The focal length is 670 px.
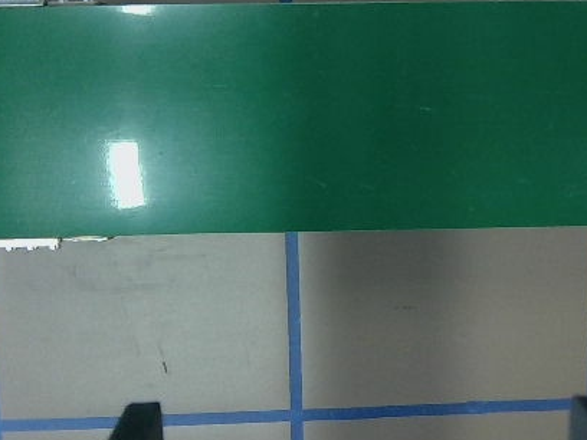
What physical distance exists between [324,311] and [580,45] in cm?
26.9

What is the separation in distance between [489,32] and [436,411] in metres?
0.303

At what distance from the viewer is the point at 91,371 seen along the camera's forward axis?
1.772 ft

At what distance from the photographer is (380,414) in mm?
547

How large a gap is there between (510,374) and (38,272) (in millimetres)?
381

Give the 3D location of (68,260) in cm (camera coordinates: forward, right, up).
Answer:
(52.3, -17.4, -3.1)

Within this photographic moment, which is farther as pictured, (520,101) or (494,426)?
(494,426)

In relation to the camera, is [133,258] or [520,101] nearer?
[520,101]

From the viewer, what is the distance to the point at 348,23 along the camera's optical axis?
1.389 ft

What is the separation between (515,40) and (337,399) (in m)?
0.307

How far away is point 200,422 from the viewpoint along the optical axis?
21.58 inches

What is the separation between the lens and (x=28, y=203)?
0.444 meters

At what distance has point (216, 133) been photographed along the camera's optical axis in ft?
1.436

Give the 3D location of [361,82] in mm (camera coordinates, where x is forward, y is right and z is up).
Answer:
(431, 45, 90)

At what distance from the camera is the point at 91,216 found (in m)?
0.447

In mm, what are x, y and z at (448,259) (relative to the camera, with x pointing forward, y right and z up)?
(521, 121, -31)

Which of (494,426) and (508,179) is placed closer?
(508,179)

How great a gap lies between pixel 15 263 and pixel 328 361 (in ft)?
0.839

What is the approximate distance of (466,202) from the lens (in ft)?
1.462

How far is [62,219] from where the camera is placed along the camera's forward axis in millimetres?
447

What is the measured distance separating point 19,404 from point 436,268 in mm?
348
